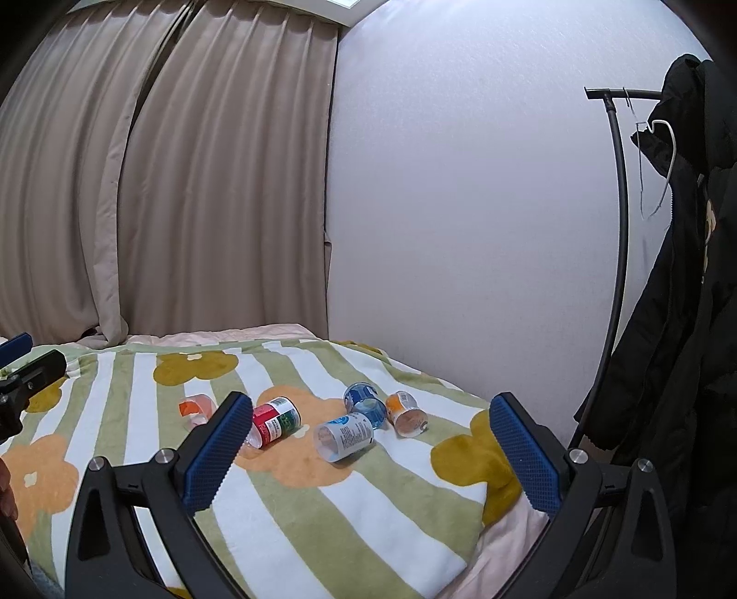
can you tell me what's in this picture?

a gripper is facing a bed with a striped, flowery cover and a few labelled containers lying on it, with curtains behind and dark clothing hanging on a rack to the right.

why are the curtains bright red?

they aren't red, the curtains are a greyish beige.

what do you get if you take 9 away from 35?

26

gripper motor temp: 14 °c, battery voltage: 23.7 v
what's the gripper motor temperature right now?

14 °c

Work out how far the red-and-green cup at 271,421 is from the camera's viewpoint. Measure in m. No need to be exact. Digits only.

0.41

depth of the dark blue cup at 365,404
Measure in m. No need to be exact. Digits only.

0.47

